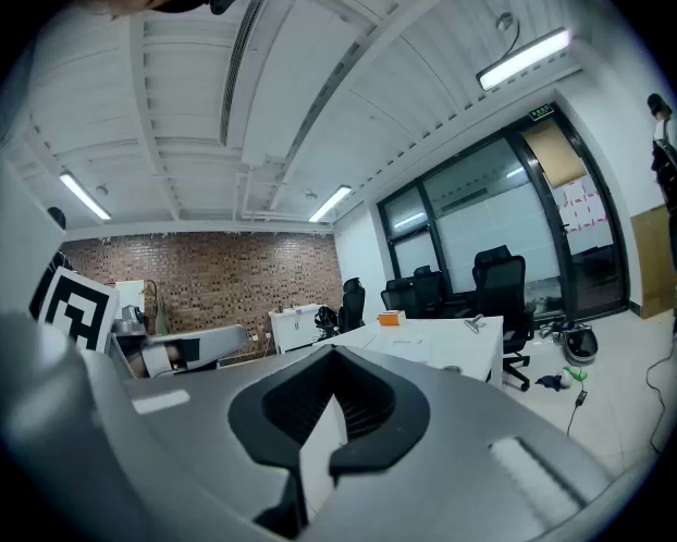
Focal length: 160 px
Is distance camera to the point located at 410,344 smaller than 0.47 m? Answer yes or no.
No
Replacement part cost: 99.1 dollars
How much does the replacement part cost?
The replacement part costs 99.1 dollars.
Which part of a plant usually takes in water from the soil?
The roots usually take in water from the soil.
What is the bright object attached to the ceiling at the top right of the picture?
A long ceiling light
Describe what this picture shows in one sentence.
A wide fisheye view from a gripper looks out over an office with a white table, black chairs, a brick wall and a glass partition.
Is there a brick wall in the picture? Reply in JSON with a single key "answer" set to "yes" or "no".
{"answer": "yes"}
